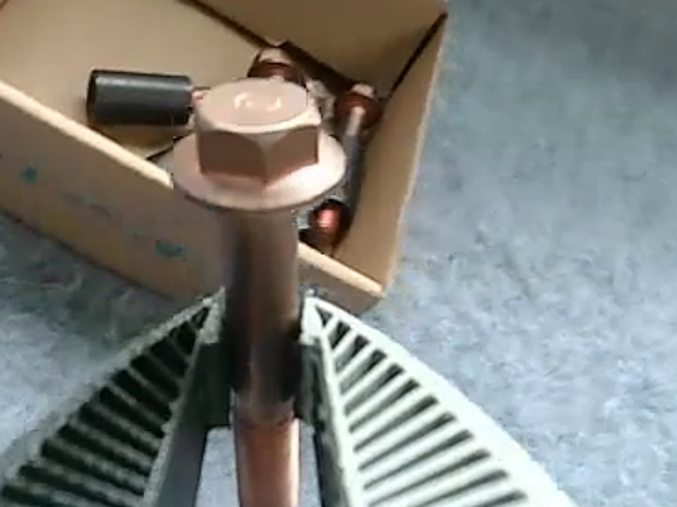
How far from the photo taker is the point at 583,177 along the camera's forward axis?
41.4cm

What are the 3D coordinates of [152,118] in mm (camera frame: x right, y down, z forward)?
(-65, -47, 283)

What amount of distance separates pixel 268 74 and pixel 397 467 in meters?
0.246

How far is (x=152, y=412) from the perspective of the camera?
10.4 cm

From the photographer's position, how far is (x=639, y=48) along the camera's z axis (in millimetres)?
510

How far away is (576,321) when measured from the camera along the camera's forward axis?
0.359 m

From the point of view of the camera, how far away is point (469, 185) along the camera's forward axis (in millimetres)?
369

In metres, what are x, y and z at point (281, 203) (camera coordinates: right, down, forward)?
(-0.007, -0.006, 0.098)

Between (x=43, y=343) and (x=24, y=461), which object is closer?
(x=24, y=461)

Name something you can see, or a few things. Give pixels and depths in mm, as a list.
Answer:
- copper bolt (257,214): 99 mm

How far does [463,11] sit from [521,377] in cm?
20.5

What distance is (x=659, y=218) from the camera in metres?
0.427

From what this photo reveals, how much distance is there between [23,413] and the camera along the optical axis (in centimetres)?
22.9

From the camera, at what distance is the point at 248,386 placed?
12.4cm

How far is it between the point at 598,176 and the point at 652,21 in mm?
175

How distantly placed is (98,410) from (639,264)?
34.5 cm

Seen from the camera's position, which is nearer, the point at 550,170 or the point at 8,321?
the point at 8,321

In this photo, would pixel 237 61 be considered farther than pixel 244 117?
Yes
